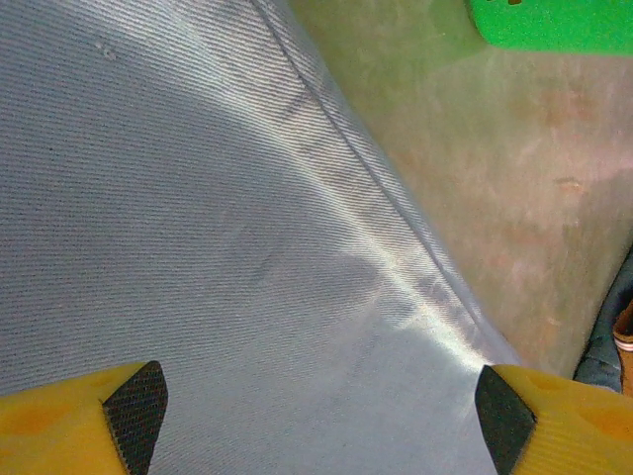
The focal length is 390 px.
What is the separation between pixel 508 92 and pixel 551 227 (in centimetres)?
15.9

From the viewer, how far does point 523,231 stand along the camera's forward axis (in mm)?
321

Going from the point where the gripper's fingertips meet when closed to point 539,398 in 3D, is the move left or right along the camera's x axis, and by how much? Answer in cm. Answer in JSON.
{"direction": "right", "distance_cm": 4.0}

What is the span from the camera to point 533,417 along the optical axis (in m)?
0.070

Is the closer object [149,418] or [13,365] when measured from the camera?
[149,418]

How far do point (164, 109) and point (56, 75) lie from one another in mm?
30

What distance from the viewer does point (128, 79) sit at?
117 mm

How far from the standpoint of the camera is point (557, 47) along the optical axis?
19.2 centimetres

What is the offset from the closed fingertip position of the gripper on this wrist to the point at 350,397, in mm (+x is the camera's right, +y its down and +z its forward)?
(18, 60, 123)

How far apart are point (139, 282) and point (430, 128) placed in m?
0.167

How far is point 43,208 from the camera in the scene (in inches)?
4.32

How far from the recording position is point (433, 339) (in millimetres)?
264

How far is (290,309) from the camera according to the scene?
17.7 cm

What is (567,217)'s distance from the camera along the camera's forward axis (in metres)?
0.381

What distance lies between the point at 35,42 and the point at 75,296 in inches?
2.84

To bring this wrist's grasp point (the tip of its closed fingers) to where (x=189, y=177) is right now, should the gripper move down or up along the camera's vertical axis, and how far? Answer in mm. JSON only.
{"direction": "up", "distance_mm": 50}

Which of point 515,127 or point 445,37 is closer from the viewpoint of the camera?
point 445,37

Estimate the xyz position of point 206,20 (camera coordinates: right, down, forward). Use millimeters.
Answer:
(-36, -72, 127)

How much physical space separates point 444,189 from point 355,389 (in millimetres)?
129

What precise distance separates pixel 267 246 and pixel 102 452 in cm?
10.1

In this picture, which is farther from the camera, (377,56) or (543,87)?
(543,87)

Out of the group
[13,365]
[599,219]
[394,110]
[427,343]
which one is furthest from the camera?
[599,219]

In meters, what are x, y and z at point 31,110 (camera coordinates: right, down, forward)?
(-0.077, -0.034, 0.104)

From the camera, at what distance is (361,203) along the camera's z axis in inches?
7.55

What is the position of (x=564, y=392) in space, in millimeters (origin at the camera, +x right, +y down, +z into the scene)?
(47, 30, 74)

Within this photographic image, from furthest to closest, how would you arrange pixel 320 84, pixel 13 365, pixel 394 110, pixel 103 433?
pixel 394 110, pixel 320 84, pixel 13 365, pixel 103 433

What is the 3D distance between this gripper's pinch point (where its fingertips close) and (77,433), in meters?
0.052
